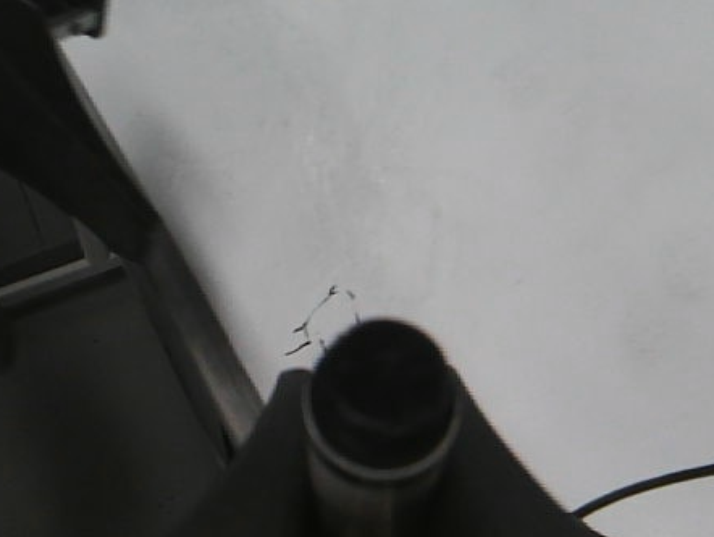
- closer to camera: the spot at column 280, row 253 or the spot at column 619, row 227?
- The spot at column 619, row 227
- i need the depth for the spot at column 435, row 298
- About 0.296 m
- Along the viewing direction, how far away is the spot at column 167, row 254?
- About 0.376 m
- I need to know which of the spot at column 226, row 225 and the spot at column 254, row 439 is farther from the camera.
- The spot at column 226, row 225
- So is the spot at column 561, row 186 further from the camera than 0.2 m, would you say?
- Yep
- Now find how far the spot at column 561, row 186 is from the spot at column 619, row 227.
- About 0.026 m
